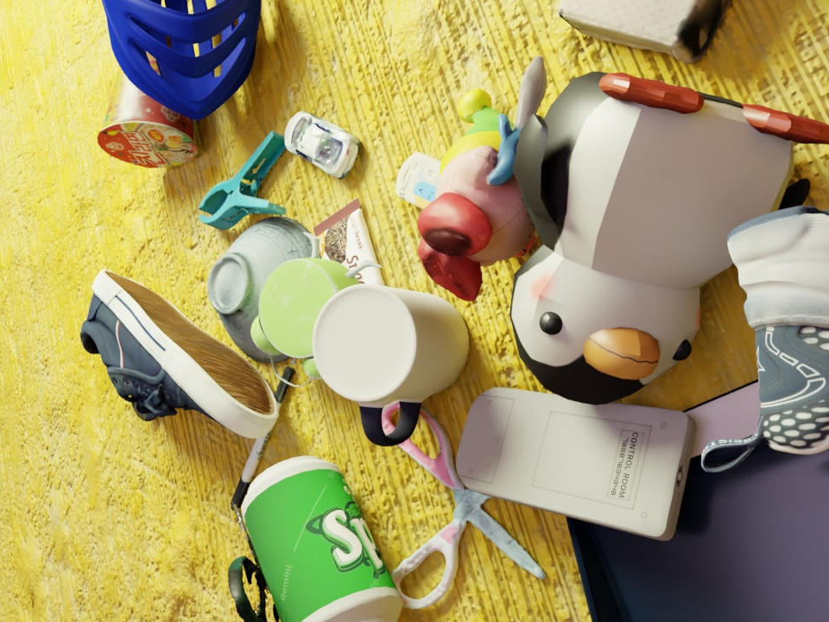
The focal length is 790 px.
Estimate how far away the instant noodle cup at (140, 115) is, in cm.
81.4
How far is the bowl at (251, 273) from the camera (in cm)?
71.4
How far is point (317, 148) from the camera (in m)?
0.674
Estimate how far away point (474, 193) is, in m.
0.468
